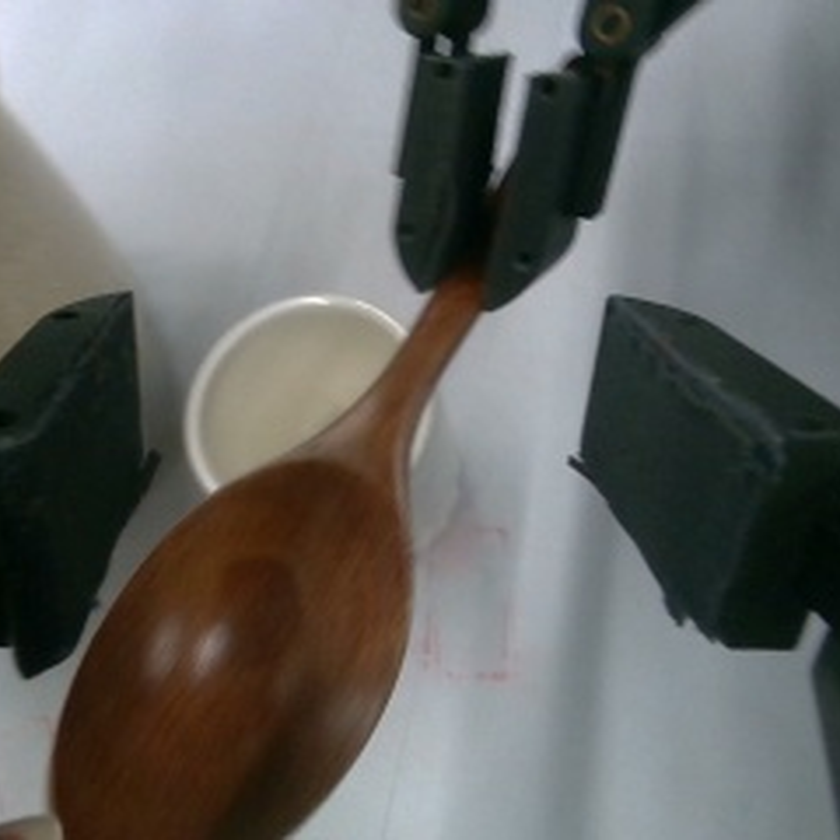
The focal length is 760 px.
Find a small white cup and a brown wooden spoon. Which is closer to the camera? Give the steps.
Small white cup: at (292, 365), depth ≈ 21.6 cm
Brown wooden spoon: at (236, 680), depth ≈ 8.4 cm
Compare the depths: 8.4 < 21.6
Closer to the camera: brown wooden spoon
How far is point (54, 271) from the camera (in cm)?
20.9
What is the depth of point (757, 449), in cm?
7.7
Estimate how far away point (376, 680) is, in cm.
9.7
